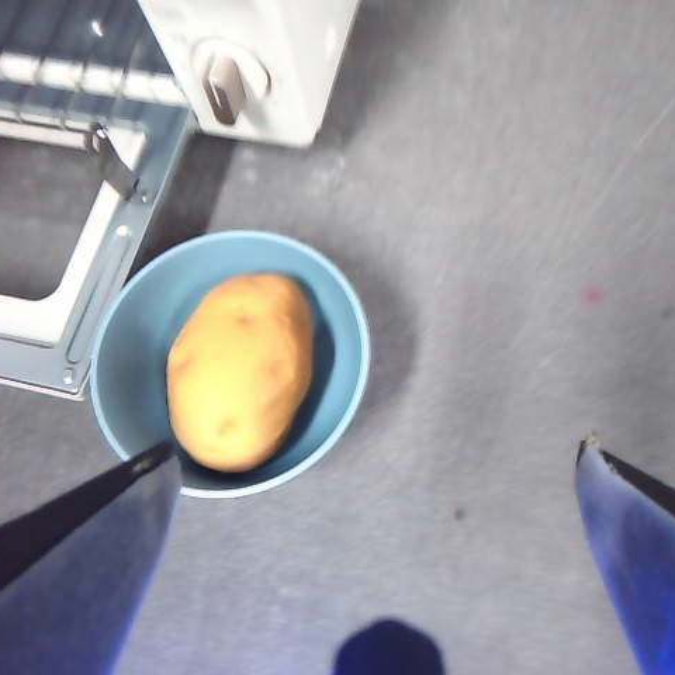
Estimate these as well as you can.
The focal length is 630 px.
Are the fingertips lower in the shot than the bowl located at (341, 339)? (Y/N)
Y.
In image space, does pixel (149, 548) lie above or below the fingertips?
Below.
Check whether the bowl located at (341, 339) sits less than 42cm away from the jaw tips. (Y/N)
Y.
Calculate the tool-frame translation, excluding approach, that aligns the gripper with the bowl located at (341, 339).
1.8cm to the left; 4.0cm down.
